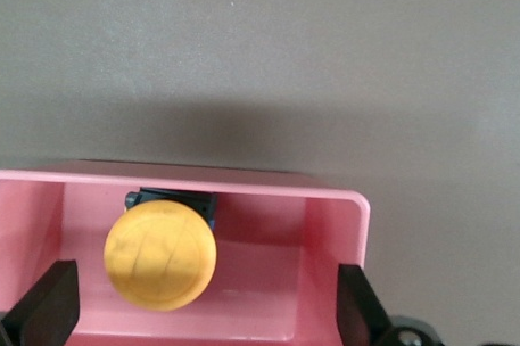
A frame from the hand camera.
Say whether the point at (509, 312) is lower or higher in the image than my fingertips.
lower
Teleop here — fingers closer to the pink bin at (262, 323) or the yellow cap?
yellow cap
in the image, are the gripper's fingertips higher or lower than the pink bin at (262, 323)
higher
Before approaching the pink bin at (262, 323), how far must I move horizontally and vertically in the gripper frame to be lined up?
2.3 cm to the right / 6.3 cm down
